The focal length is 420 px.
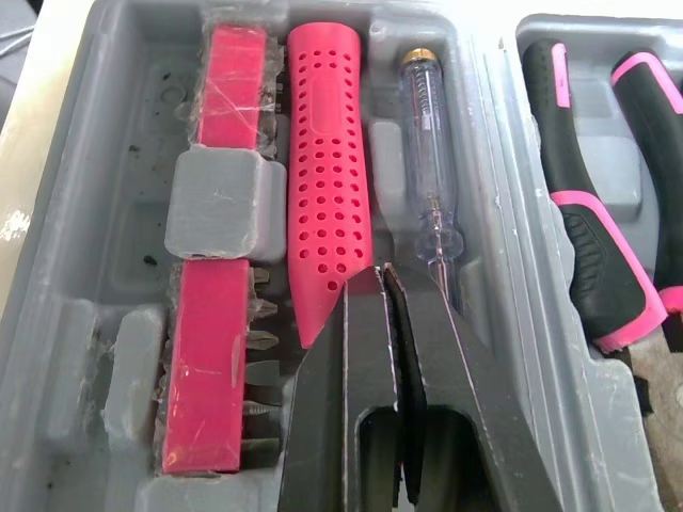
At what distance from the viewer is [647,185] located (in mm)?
125

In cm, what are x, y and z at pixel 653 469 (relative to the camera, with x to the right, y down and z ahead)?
(7.3, 4.9, 9.6)

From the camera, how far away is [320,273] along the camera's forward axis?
0.349ft

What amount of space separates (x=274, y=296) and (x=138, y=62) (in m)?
0.092

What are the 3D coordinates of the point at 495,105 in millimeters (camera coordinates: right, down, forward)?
(46, -46, 124)

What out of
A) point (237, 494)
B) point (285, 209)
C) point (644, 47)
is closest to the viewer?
point (237, 494)

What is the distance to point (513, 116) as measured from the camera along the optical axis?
121 millimetres

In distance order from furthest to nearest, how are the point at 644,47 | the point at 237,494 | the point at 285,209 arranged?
the point at 644,47
the point at 285,209
the point at 237,494

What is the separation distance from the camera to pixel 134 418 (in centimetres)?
9.4

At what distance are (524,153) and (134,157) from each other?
0.116 meters

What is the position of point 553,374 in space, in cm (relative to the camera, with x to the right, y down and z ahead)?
(5.1, 2.8, 9.8)

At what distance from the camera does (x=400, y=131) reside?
5.09 inches

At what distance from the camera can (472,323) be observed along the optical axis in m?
0.107

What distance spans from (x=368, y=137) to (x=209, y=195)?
0.053 m

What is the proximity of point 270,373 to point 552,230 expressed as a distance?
8.2 centimetres

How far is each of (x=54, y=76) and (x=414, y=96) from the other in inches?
4.28

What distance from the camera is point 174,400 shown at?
0.311 ft

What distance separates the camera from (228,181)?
0.366 ft

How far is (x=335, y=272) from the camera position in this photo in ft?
0.348

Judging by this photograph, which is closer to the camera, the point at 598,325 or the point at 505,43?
the point at 598,325

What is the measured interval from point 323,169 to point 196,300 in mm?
49

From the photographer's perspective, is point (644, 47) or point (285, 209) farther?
point (644, 47)
